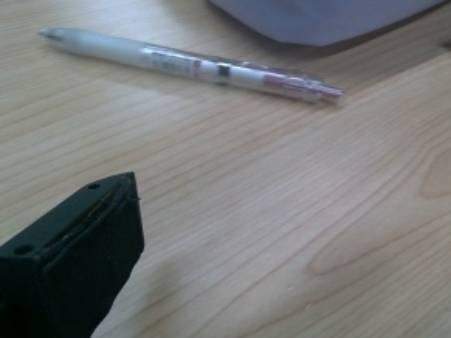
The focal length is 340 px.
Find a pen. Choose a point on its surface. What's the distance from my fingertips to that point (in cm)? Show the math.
Where the fingertips would meet: pixel (303, 199), depth ~ 11.2 cm
Pen: pixel (191, 64), depth ~ 15.4 cm
Ahead = object depth - fingertip depth = 15.4 - 11.2 = 4.2 cm
Right of the fingertips ~ -4.7 cm
Down from the fingertips ~ -6.0 cm
Total distance = sqrt(ahead**2 + right**2 + down**2) = sqrt(4.2**2 + (-4.7)**2 + (-6.0)**2) = 8.7 cm
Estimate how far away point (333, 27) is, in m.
0.15
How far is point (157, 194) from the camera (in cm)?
12.5
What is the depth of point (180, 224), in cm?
11.9
